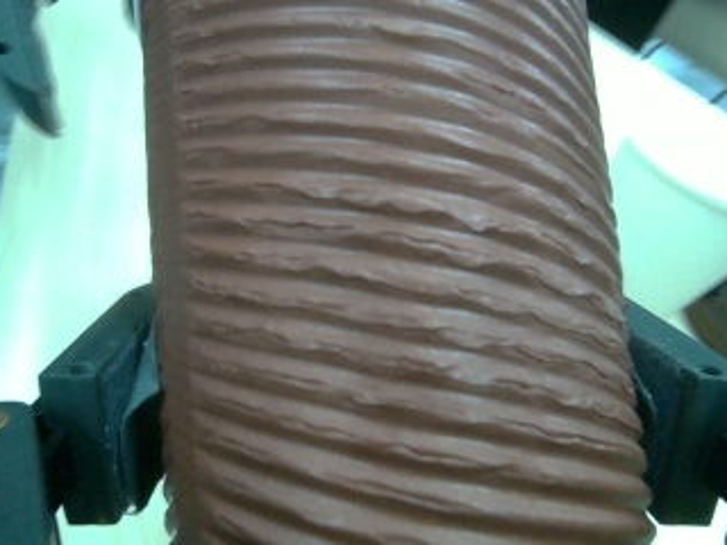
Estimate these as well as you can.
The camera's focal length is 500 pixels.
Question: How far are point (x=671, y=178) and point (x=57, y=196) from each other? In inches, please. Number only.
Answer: 10.4

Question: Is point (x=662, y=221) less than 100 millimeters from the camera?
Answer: No

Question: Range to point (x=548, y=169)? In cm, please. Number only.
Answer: 5.6

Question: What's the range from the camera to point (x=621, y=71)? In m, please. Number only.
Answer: 0.536

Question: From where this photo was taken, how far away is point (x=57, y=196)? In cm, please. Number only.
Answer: 23.0

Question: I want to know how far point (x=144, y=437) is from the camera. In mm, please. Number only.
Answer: 65

